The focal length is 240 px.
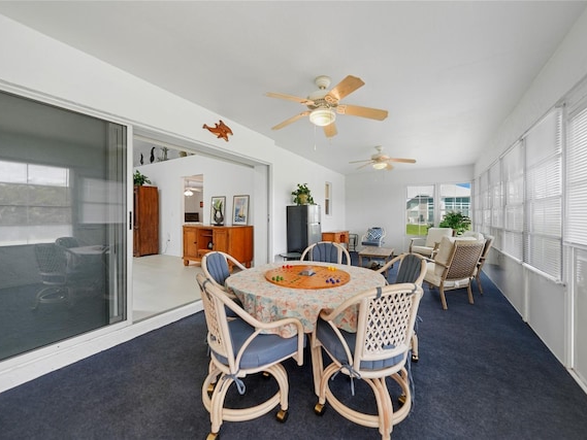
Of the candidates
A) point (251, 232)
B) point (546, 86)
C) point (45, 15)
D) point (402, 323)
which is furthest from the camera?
point (251, 232)

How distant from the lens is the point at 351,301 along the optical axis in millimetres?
1213

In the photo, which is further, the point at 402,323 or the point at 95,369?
the point at 95,369

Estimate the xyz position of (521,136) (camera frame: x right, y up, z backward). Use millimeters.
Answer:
(2756, 1008, -2812)

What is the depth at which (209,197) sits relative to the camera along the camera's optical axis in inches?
243

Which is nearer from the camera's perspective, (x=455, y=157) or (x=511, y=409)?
(x=511, y=409)

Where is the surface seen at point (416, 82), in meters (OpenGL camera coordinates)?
(1.29, 1.43, -2.47)

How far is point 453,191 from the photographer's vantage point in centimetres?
683

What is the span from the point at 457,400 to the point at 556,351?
1.27m

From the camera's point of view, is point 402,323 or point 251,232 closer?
point 402,323

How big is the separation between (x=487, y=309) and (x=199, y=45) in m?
4.37

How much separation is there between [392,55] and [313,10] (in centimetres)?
85

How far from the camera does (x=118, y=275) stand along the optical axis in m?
2.40

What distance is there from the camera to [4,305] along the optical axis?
5.92 ft

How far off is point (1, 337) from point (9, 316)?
0.14 m

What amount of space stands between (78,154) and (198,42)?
4.67ft

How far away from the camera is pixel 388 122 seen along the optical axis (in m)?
3.52

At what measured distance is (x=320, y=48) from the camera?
6.47 ft

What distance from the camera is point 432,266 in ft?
11.9

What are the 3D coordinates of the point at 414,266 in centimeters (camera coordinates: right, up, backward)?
(100, -38, -195)

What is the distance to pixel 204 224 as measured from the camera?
629cm

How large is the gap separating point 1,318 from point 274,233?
345 cm

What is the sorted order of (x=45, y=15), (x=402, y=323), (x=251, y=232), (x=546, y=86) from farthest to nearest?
(x=251, y=232)
(x=546, y=86)
(x=45, y=15)
(x=402, y=323)
